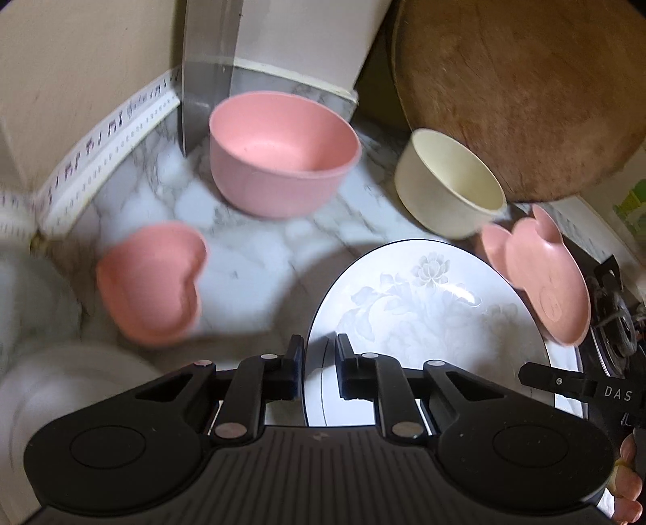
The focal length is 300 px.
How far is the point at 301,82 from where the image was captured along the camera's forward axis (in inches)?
10.18

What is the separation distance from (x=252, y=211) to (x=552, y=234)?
408 mm

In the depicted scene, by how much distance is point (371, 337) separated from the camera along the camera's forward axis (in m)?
0.189

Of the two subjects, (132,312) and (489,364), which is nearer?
(132,312)

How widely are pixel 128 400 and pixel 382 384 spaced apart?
0.237ft

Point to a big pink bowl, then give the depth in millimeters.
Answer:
(283,154), 260 millimeters

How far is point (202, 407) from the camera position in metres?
0.075

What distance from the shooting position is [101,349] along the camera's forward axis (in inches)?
5.34

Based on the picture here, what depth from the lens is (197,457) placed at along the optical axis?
0.048 metres

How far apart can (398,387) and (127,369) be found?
0.471 feet

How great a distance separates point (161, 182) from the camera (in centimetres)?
21.2

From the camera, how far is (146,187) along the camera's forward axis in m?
0.200

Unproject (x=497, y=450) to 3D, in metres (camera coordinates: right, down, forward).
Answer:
(0.037, 0.038, 0.047)

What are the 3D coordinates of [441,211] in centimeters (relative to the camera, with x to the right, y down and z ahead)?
(10.7, -5.1, 24.7)

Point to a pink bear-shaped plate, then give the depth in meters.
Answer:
[541, 279], 0.311 meters

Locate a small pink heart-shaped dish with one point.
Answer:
(154,283)

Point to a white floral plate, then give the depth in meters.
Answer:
(428,323), 0.209 meters

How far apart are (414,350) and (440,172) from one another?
0.700ft

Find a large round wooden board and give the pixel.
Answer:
(525,89)

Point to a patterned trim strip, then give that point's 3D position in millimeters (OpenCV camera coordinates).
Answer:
(113, 133), at (-130, -85, 144)

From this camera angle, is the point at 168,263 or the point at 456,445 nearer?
the point at 456,445

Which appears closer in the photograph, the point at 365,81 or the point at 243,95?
the point at 243,95

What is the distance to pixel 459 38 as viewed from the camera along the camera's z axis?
189 millimetres
